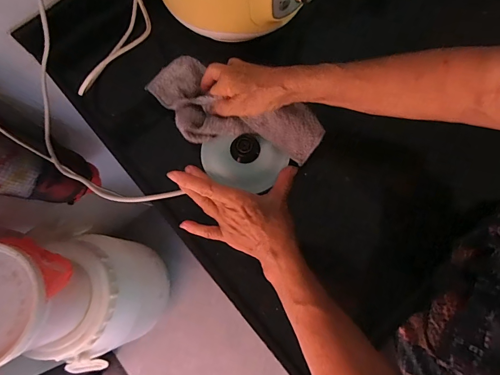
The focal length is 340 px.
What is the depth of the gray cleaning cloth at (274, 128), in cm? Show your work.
Opposite edges: (150, 82), (313, 152)
Real size ≈ 22.3 cm
Size in pixels = √((313 − 150)² + (152 − 82)²) = 177 px
Distance = focal length × real size / size in pixels = 340 × 22.3 / 177 = 42.8 cm
